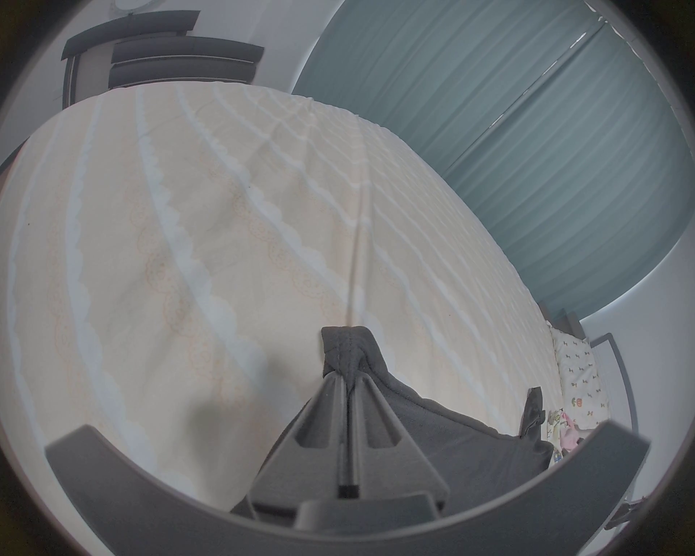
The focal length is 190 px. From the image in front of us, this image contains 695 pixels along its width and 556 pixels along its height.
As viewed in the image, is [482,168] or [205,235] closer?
[205,235]

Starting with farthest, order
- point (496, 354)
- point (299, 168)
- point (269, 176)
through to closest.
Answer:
point (496, 354), point (299, 168), point (269, 176)

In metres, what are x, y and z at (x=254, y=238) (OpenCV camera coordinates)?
(-0.069, -0.029, 0.130)

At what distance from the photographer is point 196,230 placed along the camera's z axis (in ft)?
0.354

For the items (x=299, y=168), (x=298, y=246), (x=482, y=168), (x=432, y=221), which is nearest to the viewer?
(x=298, y=246)

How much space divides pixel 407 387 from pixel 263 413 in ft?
0.338

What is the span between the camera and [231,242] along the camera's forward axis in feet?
0.390

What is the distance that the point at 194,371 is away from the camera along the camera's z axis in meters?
0.073

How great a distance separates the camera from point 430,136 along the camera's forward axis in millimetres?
1049

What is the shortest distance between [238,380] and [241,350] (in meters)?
0.017

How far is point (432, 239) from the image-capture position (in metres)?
0.305

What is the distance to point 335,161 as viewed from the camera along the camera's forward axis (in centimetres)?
26.6

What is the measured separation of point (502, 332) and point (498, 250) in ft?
2.283

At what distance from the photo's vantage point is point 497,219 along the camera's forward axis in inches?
41.86

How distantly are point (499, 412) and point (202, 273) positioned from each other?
36.3cm

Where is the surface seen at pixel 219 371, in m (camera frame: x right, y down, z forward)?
(-0.066, 0.048, 0.080)

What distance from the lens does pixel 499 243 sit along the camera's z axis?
112.9 cm

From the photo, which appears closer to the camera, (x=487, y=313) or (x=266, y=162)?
(x=266, y=162)

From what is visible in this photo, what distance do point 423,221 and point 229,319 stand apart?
1.083 feet

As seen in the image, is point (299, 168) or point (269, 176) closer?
point (269, 176)

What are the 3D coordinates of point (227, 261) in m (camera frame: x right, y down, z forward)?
(-0.079, -0.011, 0.111)

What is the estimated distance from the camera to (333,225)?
181mm

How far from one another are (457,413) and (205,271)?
9.05 inches
